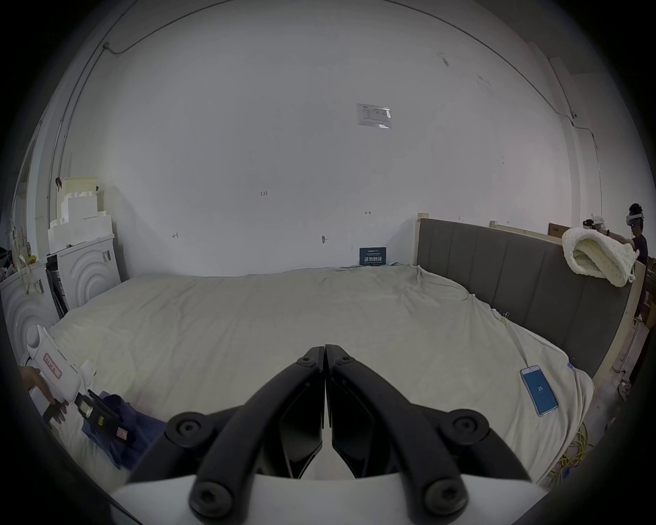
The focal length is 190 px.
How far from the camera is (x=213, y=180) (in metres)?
0.952

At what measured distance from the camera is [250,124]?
2.931ft

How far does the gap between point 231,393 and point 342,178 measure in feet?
3.596

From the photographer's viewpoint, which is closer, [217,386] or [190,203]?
[217,386]

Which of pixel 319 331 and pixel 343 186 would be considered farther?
pixel 343 186

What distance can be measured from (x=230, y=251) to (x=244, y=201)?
0.309 metres

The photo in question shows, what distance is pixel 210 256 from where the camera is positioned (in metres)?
1.065

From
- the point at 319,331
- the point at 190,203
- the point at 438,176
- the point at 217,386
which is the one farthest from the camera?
the point at 438,176

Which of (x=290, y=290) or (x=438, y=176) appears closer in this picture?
(x=290, y=290)

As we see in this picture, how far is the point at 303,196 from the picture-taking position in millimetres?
1054

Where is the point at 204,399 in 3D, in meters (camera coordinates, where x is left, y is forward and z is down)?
(0.258, 0.284, 0.283)

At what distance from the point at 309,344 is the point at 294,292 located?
1.140ft

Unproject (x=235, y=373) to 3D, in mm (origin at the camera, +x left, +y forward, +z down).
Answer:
(213, 369, 255)

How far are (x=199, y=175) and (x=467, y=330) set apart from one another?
147.0 cm

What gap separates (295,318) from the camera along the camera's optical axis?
0.611 meters

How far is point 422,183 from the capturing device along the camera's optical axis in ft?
3.641

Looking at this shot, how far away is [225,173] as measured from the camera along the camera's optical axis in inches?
37.51

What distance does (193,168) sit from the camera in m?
0.907

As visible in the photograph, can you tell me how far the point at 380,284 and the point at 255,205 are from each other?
797 mm

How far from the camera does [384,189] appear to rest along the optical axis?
109.7cm

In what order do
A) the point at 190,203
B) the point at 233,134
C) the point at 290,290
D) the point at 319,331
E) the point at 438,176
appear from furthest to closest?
the point at 438,176
the point at 190,203
the point at 233,134
the point at 290,290
the point at 319,331

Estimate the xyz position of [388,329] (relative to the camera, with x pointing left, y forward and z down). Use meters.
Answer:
(-0.177, 0.532, 0.196)

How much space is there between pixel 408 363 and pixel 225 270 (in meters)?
1.100
